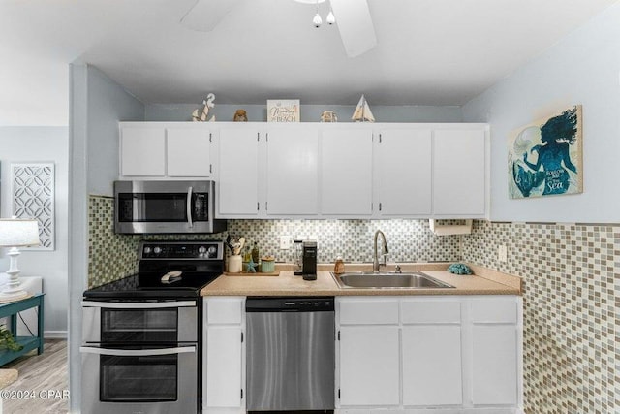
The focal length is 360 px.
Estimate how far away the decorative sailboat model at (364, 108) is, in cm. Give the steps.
Endpoints: (363, 94), (363, 121)
Actual size ≈ 21.7 cm
Size in the image = 121 − 94 = 27 px
Depth = focal length × actual size / size in the image = 360 × 21.7 / 27 = 289.3 cm
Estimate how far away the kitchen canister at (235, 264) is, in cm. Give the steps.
Endpoints: (235, 254), (235, 273)
Actual size ≈ 15.6 cm
Size in the image = 273 − 254 = 19 px
Depth = focal length × actual size / size in the image = 360 × 15.6 / 19 = 295.6 cm
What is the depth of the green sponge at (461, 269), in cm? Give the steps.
Endpoints: (447, 269), (472, 269)
Actual size ≈ 20.7 cm
Size in the image = 472 − 447 = 25 px
Depth = focal length × actual size / size in the image = 360 × 20.7 / 25 = 298.1 cm
